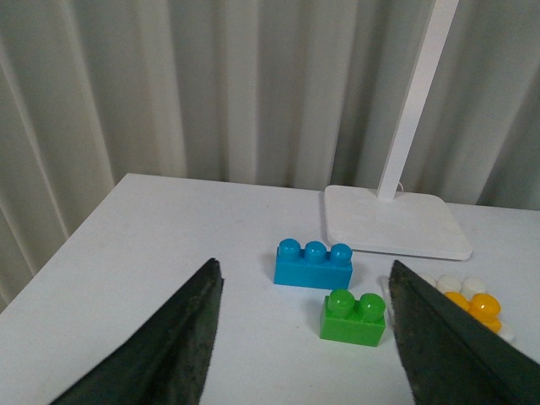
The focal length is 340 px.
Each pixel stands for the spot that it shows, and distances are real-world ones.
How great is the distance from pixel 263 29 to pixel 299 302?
44.5 centimetres

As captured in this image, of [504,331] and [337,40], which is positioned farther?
[337,40]

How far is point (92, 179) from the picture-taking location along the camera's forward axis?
0.77 meters

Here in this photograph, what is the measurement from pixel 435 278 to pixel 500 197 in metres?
0.36

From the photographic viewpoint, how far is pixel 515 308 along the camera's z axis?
43.7cm

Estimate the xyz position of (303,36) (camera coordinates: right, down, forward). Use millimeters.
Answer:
(59, -296, 582)

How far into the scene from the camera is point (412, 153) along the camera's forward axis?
66.1 cm

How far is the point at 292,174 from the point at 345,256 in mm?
347

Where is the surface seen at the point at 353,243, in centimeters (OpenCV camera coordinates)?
(12.5, 5.4, 50.2)

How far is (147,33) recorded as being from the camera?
576 mm

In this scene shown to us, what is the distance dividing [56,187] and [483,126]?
92.1cm

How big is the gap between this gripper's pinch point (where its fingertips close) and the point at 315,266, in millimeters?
321

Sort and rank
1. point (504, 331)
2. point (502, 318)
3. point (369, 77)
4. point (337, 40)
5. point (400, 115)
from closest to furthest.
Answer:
point (504, 331) < point (502, 318) < point (400, 115) < point (337, 40) < point (369, 77)

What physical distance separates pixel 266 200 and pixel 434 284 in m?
0.31

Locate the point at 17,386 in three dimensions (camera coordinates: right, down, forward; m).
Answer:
(-0.239, 0.169, 0.317)

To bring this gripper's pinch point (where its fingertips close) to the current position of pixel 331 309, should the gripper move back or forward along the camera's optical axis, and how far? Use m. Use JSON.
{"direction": "forward", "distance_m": 0.251}

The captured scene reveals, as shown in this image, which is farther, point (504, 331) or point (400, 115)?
point (400, 115)

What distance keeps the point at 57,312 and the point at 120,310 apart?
7.0 cm

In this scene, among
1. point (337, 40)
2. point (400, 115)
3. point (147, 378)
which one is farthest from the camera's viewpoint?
point (337, 40)

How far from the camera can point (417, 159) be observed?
675mm

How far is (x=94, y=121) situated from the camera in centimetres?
66.7

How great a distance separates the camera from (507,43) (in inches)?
21.26

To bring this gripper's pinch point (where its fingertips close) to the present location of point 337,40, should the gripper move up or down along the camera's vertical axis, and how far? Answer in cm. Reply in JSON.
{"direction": "up", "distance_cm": 29.8}

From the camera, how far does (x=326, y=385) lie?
0.33m

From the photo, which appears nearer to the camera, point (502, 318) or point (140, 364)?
point (140, 364)

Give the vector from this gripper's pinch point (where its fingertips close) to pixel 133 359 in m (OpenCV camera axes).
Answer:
(-0.035, 0.010, -0.040)

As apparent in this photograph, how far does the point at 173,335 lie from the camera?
67mm
